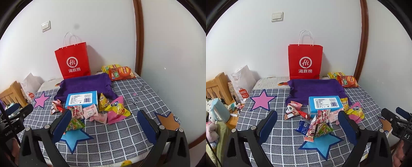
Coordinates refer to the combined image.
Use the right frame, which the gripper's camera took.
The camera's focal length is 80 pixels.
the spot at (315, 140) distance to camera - 25.5cm
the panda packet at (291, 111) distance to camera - 32.5cm
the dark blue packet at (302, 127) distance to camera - 28.6cm
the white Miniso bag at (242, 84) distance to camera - 46.3cm
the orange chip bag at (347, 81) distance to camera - 55.9cm
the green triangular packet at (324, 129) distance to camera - 26.1cm
